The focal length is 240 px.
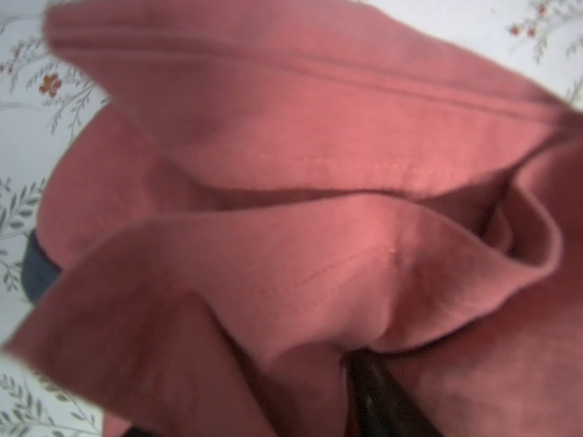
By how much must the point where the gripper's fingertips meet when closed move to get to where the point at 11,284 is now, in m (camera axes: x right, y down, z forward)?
(-0.162, -0.014, 0.044)

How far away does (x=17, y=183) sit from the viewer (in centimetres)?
14.1

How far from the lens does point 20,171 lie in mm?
141

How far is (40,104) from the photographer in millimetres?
142

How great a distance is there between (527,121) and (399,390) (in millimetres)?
72

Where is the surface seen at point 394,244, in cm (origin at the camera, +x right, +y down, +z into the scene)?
(2.6, 0.6, 6.5)

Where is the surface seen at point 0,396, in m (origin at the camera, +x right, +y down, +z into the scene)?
(-0.171, 0.097, 0.135)

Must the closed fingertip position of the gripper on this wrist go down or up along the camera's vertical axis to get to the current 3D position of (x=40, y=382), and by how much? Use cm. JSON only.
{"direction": "down", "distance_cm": 3.6}

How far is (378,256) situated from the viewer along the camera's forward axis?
0.065m

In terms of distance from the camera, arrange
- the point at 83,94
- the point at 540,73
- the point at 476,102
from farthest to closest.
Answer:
1. the point at 83,94
2. the point at 540,73
3. the point at 476,102

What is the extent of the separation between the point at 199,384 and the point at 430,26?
0.165 m

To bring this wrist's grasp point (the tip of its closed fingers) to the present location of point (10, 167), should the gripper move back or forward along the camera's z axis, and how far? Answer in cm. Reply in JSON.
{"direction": "forward", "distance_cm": 4.8}

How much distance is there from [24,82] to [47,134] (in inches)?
1.47

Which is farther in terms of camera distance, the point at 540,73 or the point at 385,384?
the point at 540,73

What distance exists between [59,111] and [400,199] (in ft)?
0.630

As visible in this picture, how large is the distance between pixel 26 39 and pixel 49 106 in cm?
4.6

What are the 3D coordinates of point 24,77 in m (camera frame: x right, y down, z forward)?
(-0.166, -0.082, 0.144)

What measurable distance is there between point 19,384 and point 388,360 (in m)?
0.202

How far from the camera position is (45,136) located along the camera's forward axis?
5.53 inches

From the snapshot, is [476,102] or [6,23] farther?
[6,23]

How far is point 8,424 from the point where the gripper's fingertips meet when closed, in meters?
0.174

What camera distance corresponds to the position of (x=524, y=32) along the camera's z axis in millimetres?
116

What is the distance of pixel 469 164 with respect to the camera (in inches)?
2.42

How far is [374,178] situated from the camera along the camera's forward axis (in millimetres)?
61

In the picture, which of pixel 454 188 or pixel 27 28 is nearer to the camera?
pixel 454 188

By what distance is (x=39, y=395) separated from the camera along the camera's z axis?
0.132 meters

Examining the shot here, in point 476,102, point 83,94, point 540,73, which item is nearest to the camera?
point 476,102
